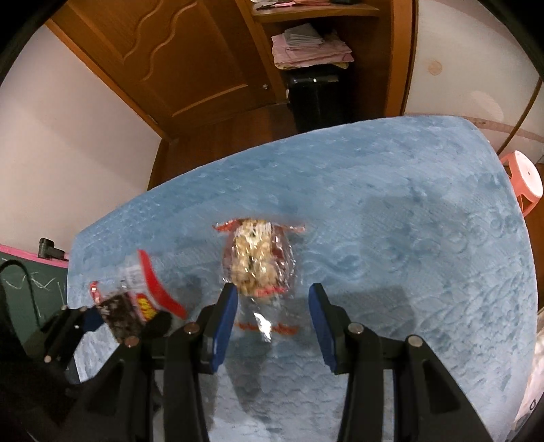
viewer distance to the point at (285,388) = 11.8 cm.
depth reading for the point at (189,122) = 118.5 cm.
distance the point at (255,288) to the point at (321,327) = 5.1 cm.
